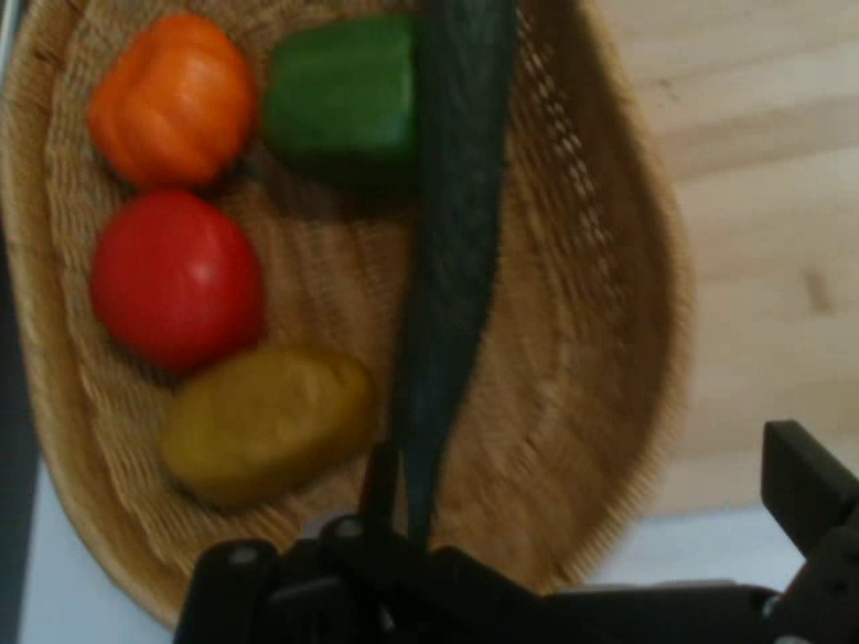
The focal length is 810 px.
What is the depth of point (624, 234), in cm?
32.8
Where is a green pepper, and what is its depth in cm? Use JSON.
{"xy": [342, 102], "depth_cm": 33.5}
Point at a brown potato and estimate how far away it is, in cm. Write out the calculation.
Position in the image: (269, 424)
Edges: (169, 470), (369, 371)
Size in pixels = √((369 − 169)² + (470 − 371)²) = 223 px
Real size ≈ 9.2 cm
Depth = focal length × real size ÷ size in pixels = 810 × 9.2 ÷ 223 = 33.4 cm
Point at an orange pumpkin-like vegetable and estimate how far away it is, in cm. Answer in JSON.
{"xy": [172, 97], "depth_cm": 34.6}
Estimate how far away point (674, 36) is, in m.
0.378
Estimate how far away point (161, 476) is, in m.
0.360
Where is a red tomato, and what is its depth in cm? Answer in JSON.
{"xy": [175, 279], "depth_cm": 33.0}
